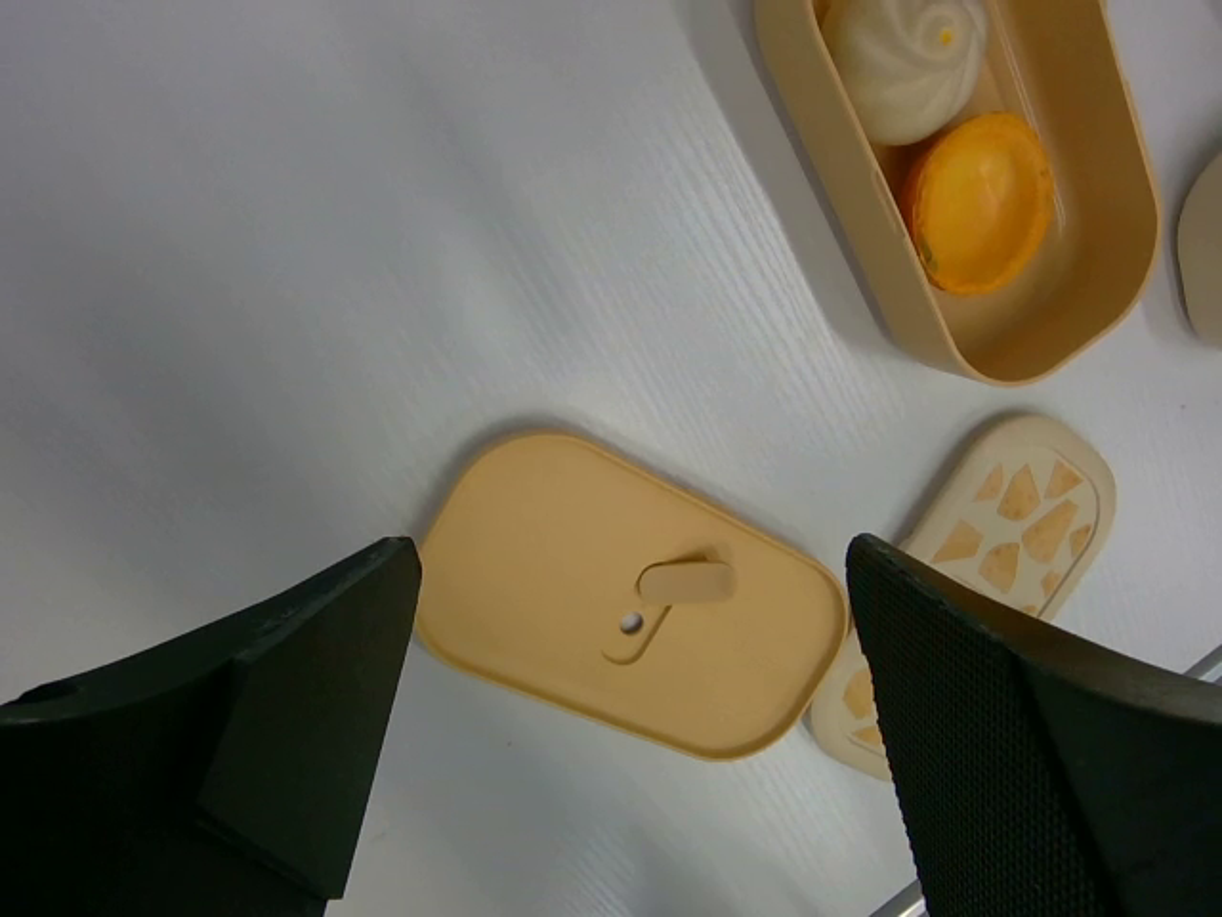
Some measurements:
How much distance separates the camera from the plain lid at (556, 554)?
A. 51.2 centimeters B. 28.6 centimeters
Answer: B.
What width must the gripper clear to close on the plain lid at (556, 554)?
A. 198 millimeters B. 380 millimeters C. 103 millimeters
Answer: C.
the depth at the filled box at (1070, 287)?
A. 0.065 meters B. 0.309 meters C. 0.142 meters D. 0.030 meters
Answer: B.
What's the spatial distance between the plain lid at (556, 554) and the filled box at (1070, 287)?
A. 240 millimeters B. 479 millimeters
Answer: A.
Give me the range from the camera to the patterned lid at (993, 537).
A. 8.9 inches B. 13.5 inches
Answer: B.
